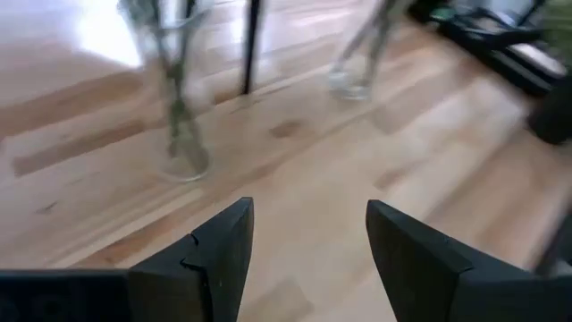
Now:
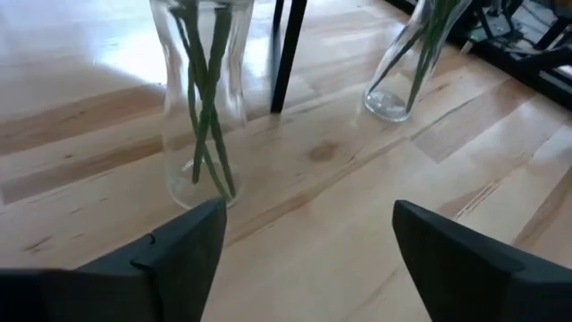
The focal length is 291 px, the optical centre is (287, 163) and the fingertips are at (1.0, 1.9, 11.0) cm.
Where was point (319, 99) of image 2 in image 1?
[288, 80]
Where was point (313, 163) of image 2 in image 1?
[276, 139]
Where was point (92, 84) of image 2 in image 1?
[78, 70]
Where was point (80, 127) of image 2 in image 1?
[73, 110]
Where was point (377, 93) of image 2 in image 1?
[340, 74]
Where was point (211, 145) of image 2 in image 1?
[184, 126]
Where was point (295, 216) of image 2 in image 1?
[258, 183]
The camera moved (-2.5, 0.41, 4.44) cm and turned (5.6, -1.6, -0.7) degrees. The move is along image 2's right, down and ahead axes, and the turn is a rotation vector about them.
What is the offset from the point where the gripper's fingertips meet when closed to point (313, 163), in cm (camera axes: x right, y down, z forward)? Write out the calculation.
Same point in image 1: (276, 139)
Lens distortion: small
With the camera's turn undone = (276, 139) rotated by (-5.6, 1.6, 0.7) degrees = (284, 167)
Shift in x = 284 - 313 = -29 px
Pixels from centre = 284 - 287 = -3 px
Depth = (focal length × move right - pixels from centre × move ahead) / shift = (291 × (-2.5) - (-3) × 4.44) / (-29) = (-727.5 - (-13.32)) / (-29) = -714.18 / (-29) = 24.6 cm
Right of the camera = (x - centre x) × depth / focal length = (313 - 287) × 24.6 / 291 = 2.2 cm
Down from the camera = (y - centre y) × depth / focal length = (163 - 163) × 24.6 / 291 = 0.0 cm
From the fingertips = (right, down, depth) - fingertips = (2.2, 0.0, 24.6) - (1.0, 1.9, 11.0) = (1.2, -1.9, 13.6) cm
Would the fingertips close on that exact spot? no
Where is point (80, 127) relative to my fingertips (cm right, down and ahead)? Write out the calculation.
Same point in image 1: (73, 110)
Lens distortion: small
With the camera's turn undone = (73, 110) rotated by (-5.6, 1.6, 0.7) degrees = (88, 137)
Shift in y = 137 - 127 = 10 px
Pixels from centre = 137 - 163 = -26 px
Depth = (focal length × move down - pixels from centre × move ahead) / shift = (291 × 0.41 - (-26) × 4.44) / 10 = (119.31 - (-115.44)) / 10 = 234.75 / 10 = 23.5 cm
Right of the camera ≈ -17.0 cm
Down from the camera ≈ -2.9 cm
From the fingertips = (right, down, depth) - fingertips = (-17.0, -2.9, 23.5) - (1.0, 1.9, 11.0) = (-18.0, -4.8, 12.5) cm
Would the fingertips close on that exact spot? no
